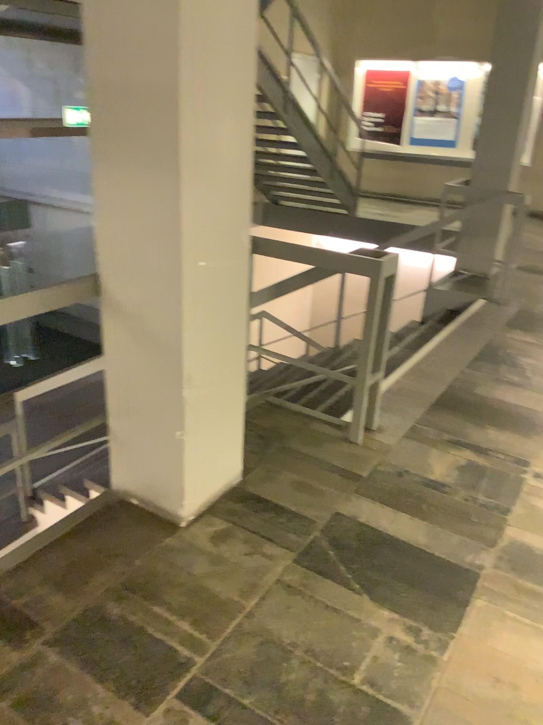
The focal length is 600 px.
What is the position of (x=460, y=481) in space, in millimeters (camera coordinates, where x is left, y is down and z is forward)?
(-837, 556, 2641)

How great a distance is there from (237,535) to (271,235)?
1327 millimetres

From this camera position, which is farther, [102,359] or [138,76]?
[102,359]

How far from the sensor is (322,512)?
2.38 m

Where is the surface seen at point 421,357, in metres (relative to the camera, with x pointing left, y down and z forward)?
(-0.99, 0.01, 3.95)

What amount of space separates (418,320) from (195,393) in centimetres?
302

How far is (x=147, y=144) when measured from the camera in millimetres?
1736

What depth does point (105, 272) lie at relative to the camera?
1.96 metres

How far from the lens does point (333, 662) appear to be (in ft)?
5.71

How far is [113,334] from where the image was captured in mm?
2031

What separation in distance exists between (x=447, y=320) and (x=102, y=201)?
11.3ft

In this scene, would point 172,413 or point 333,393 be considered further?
point 333,393

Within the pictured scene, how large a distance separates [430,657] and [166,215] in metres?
1.53

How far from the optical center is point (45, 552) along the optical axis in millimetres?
2088

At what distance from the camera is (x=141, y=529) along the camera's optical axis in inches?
87.6

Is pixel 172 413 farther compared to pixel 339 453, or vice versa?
pixel 339 453

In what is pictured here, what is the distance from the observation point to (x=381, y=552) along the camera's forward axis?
7.15 feet

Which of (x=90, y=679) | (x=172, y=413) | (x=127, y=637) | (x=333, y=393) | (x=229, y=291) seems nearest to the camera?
(x=90, y=679)

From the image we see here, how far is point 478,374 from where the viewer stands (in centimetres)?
371

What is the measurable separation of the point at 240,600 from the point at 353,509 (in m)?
0.66

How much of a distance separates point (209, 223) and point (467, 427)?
71.4 inches

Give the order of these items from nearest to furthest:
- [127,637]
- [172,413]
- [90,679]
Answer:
[90,679], [127,637], [172,413]

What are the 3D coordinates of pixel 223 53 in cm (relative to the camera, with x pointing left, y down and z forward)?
(14, -91, 183)
